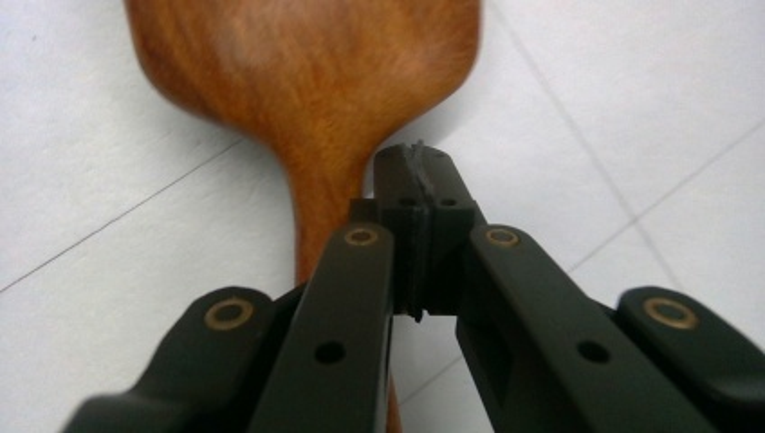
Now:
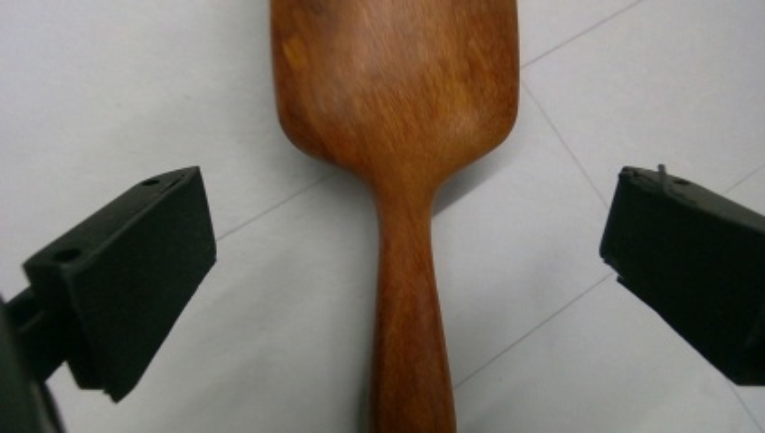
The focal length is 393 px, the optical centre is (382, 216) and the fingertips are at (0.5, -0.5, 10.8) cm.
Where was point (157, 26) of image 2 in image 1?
out of view
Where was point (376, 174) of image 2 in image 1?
[278, 137]
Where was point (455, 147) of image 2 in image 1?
[390, 95]
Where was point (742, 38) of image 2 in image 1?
out of view
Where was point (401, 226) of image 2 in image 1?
[318, 208]
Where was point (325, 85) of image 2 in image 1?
[194, 8]
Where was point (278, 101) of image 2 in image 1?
[134, 35]
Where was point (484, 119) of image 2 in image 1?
[431, 55]
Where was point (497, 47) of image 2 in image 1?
out of view
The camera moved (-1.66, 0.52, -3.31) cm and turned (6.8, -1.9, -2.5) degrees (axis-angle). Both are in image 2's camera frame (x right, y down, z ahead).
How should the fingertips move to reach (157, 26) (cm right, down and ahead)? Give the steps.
Match in image 1: out of view, so can't triangulate
Depth by eye ≈ 15.8 cm
Right of the camera ≈ -9.1 cm
Down from the camera ≈ -7.8 cm
From the fingertips = (right, down, depth) − fingertips = (-9.1, -7.8, 15.8) − (0.5, -0.5, 10.8) = (-9.6, -7.3, 5.0) cm
Between the fingers? no
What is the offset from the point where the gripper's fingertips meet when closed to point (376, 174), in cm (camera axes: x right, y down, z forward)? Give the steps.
Match in image 1: (278, 137)
Lens distortion: small
Without the rotation = (278, 137) rotated by (-6.8, 1.9, 2.5) degrees = (296, 181)
Disparity in x = 296 − 376 = -80 px
Pixels from centre = 296 − 382 = -86 px
Depth = (focal length × move right − pixels from centre × move ahead) / disparity = (393 × (-1.66) − (-86) × (-3.31)) / (-80) = (-652.38 − 284.66) / (-80) = -937.04 / (-80) = 11.7 cm
Right of the camera = (x − centre x) × depth / focal length = (376 − 382) × 11.7 / 393 = -0.2 cm
Down from the camera = (y − centre y) × depth / focal length = (174 − 216) × 11.7 / 393 = -1.3 cm
From the fingertips = (right, down, depth) − fingertips = (-0.2, -1.3, 11.7) − (0.5, -0.5, 10.8) = (-0.7, -0.8, 0.9) cm
Between the fingers? maybe
